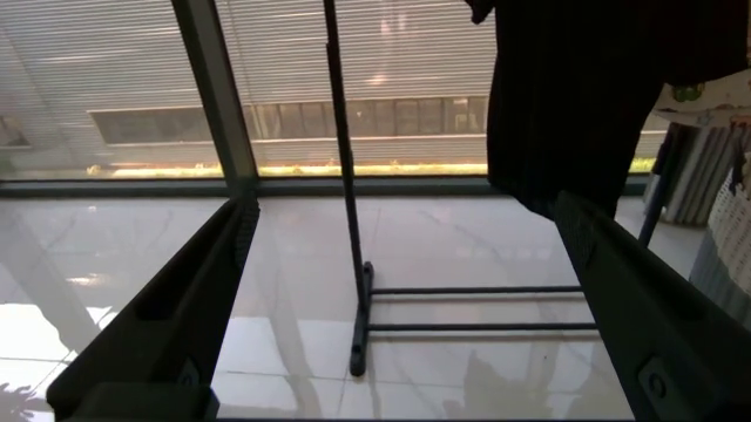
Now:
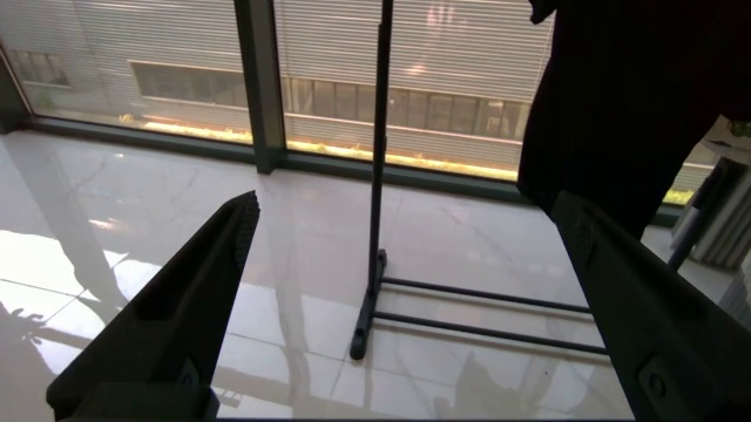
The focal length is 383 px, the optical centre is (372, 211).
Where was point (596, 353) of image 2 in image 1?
[591, 329]
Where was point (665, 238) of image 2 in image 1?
[638, 206]
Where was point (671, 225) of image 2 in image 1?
[641, 193]
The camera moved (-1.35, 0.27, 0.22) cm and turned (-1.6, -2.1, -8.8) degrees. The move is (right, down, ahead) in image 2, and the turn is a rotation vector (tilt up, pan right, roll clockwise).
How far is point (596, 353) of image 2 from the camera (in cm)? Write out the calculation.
Same point in image 1: (591, 329)
Lens distortion: small
Without the rotation = (591, 329) rotated by (1.6, 2.1, 8.8) degrees = (588, 353)
Disparity in x = 588 − 596 = -8 px, too small to triangulate
Depth ≈ 76.4 cm
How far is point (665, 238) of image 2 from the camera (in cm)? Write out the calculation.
Same point in image 1: (638, 206)
Lens distortion: small
Without the rotation = (638, 206) rotated by (1.6, 2.1, 8.8) degrees = (657, 238)
Disparity in x = 657 − 665 = -8 px, too small to triangulate
Depth ≈ 118.4 cm
